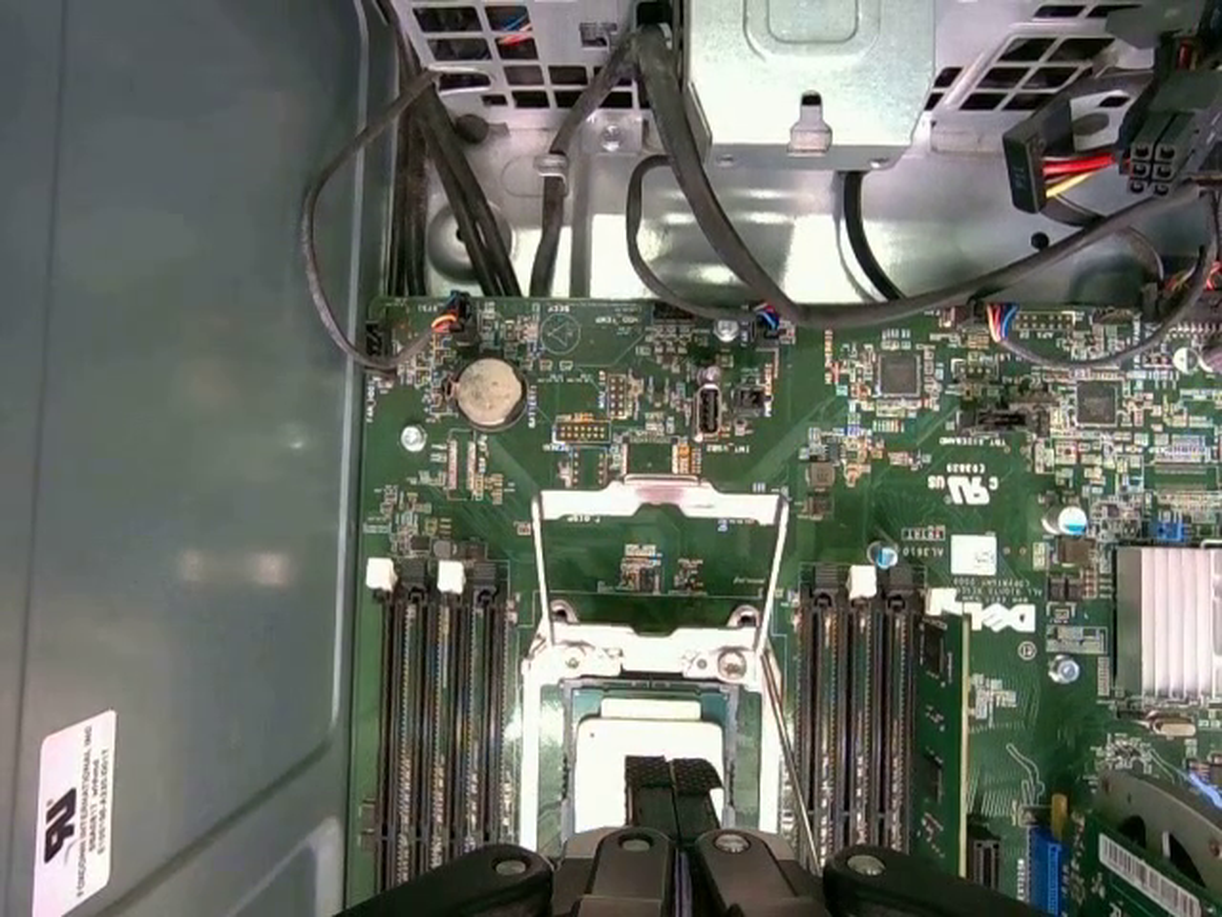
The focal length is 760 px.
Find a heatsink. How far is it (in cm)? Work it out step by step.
Location: (1169, 623)
Edge pixels: (1167, 547), (1167, 702)
Span in the image = 702 − 547 = 155 px
True span ≈ 4.3 cm
Distance = focal length × true span / span in the image = 760 × 4.3 / 155 = 21.1 cm
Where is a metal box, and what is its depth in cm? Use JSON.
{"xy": [810, 77], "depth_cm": 14.8}
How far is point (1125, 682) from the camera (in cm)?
21.4
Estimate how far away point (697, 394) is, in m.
0.217
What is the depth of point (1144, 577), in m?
0.210
